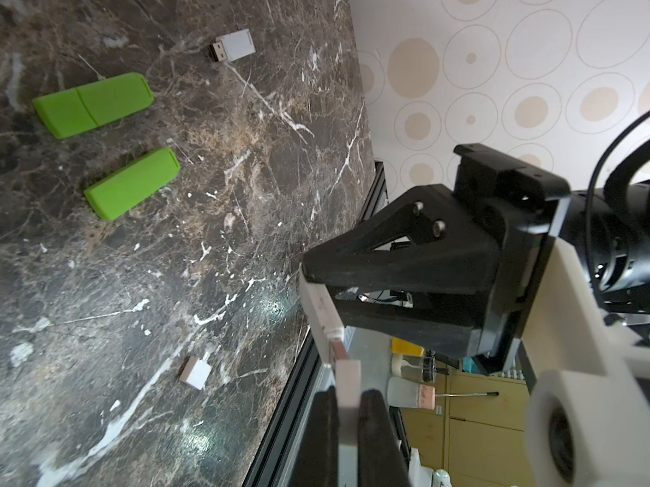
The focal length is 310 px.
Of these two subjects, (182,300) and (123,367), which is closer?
(123,367)

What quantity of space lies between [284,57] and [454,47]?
1.326 feet

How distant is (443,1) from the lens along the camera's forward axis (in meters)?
0.536

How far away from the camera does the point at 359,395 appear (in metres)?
0.090

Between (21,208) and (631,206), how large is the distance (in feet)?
0.944

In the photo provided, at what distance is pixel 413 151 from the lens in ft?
2.339

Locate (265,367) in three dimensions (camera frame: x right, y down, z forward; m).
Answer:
(-0.058, 0.116, 0.320)

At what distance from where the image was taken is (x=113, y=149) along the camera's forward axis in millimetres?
184

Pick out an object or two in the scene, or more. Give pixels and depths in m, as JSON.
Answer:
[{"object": "short white dongle", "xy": [233, 45], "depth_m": 0.261}, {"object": "cover", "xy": [349, 383], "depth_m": 0.094}, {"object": "drive", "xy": [321, 310], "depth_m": 0.129}]

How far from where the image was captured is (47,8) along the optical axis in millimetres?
154

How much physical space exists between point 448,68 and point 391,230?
579 millimetres

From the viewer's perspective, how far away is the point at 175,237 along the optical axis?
223mm

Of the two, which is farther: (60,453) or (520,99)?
(520,99)

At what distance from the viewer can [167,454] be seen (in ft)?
0.723

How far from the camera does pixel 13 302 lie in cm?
14.8

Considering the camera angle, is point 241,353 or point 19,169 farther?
point 241,353

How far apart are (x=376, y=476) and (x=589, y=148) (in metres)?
0.773

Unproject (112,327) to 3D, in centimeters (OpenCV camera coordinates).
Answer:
(-11.9, 4.4, 18.6)
